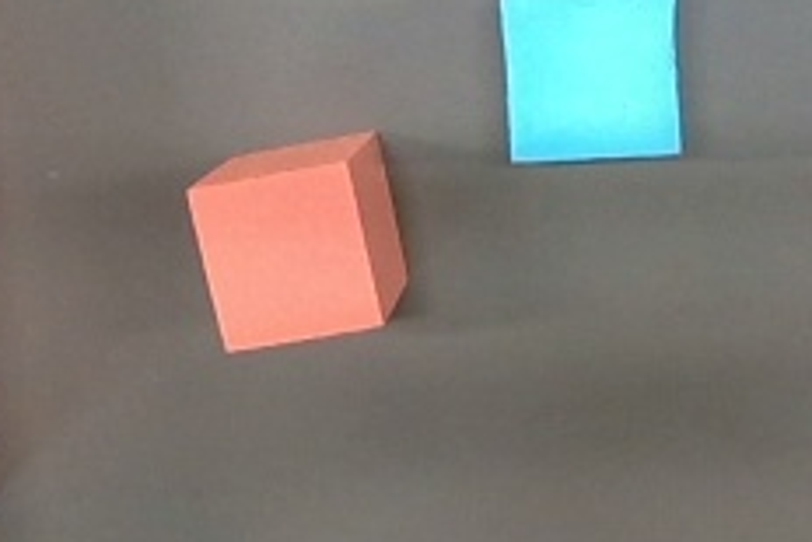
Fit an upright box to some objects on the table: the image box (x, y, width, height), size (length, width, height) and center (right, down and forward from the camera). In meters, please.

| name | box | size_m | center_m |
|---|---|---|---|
| orange cube | [189, 133, 217, 220] | [0.067, 0.065, 0.061] | [-0.034, -0.016, 0.515] |

